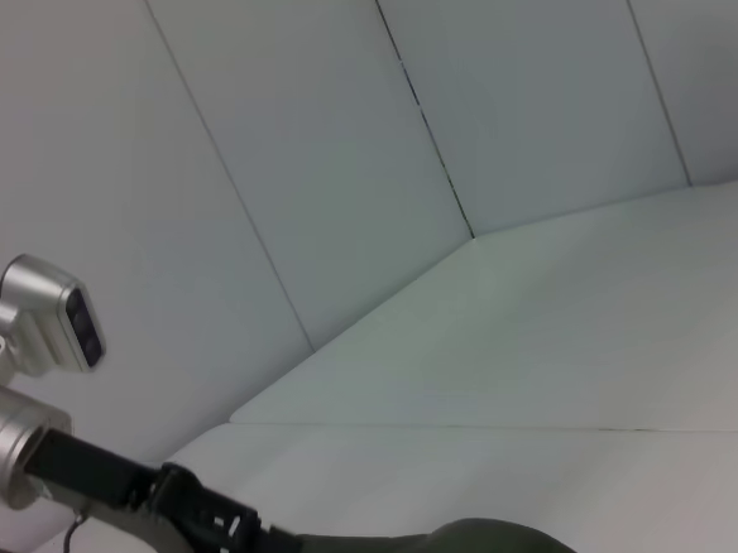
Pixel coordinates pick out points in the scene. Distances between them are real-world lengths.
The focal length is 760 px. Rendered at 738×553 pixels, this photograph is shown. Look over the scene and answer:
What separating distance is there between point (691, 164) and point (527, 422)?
603mm

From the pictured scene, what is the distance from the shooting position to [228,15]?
1.117 m

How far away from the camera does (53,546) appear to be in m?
0.835

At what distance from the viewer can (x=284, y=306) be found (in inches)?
44.18

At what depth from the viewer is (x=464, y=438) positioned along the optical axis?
0.643 meters

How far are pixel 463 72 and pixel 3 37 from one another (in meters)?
0.677

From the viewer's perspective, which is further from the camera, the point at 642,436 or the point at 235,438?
the point at 235,438

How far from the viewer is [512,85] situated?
1.195 metres

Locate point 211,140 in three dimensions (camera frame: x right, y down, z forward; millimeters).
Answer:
(-221, -191, 1078)

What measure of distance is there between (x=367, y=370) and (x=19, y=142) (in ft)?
1.603

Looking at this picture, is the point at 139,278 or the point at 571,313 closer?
the point at 571,313

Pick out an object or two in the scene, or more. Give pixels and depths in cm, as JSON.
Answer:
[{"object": "white panelled wall", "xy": [332, 167], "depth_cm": 121.0}]

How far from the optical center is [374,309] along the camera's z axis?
3.904ft

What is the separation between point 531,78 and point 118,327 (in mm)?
698

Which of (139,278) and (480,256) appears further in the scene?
(480,256)

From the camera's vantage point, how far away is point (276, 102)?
115.4cm

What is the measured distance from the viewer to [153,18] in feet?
3.411

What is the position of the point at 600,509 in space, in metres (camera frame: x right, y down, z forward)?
(0.142, 0.143, 0.472)
